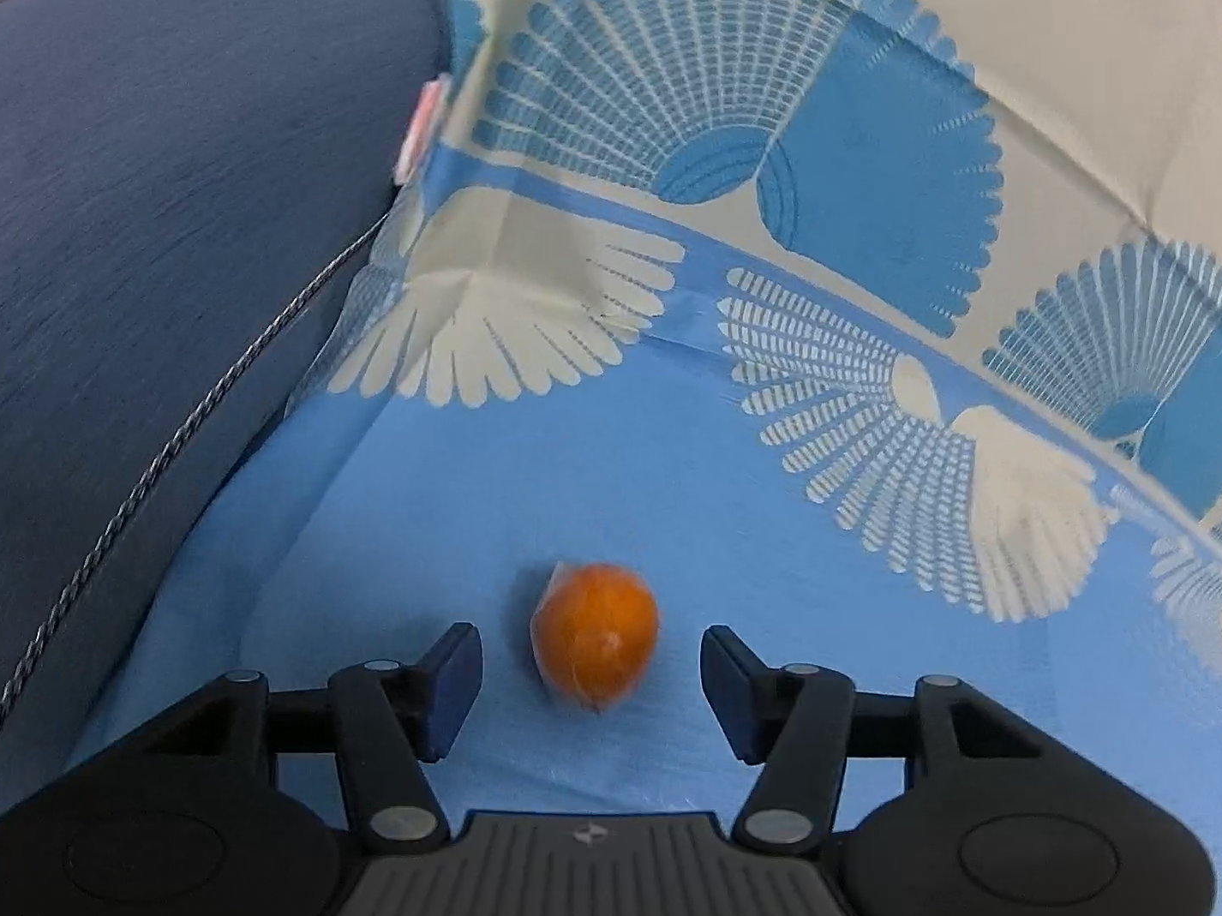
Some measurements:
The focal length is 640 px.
Input: camera to the orange fruit distance pls
Roughly is fine. Reply in plain English.
Output: The photo places the orange fruit at a depth of 17cm.
Input: How far away does the blue upholstered cushion sit from the point where this was shot? Roughly is fine. Reply in plain English.
Output: In this image, the depth of the blue upholstered cushion is roughly 11cm.
Input: What distance separates the blue cloth from the camera? Roughly is fine. Reply in plain English.
Output: From where the picture was taken, the blue cloth is about 22cm away.
Input: Does the orange fruit stretch wider than 5.1cm? True or false?
Output: false
